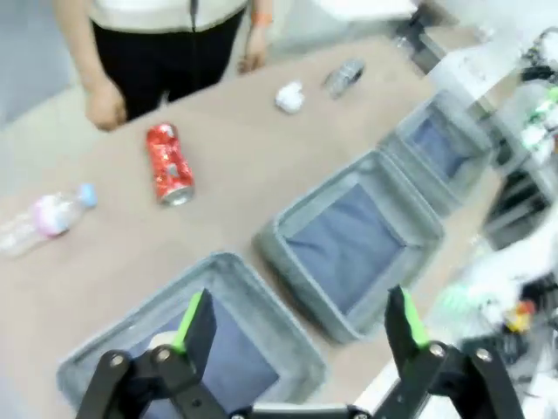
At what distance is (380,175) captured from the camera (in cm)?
58.0

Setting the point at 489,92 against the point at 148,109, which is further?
the point at 489,92

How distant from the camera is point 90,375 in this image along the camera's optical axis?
1.045 feet

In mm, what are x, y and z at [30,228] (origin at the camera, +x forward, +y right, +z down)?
(337, -344, 19)

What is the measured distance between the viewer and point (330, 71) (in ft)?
2.32

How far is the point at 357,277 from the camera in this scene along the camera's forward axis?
1.707ft

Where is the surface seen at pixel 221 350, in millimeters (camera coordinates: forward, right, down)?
(403, -83, 187)

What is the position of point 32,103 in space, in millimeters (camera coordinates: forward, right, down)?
(1281, -1375, -614)

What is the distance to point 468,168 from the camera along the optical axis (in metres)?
0.74

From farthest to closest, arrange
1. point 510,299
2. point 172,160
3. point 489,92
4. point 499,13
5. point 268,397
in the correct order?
point 499,13 → point 489,92 → point 510,299 → point 172,160 → point 268,397

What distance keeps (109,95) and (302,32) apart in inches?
66.79

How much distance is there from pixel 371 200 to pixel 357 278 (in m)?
0.16

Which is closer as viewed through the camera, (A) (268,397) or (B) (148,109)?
(A) (268,397)

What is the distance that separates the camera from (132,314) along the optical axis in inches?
12.57

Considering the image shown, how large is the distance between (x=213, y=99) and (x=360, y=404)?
27.05 inches

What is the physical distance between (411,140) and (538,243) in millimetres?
430

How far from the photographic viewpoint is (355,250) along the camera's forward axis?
539 millimetres

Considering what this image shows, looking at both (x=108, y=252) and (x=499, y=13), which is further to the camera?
(x=499, y=13)

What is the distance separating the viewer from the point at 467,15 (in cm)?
226.8

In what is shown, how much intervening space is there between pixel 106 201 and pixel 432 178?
23.44 inches

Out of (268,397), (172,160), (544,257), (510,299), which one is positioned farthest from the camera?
(510,299)

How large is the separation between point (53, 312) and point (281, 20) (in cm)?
198.0

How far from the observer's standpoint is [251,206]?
50.9 cm
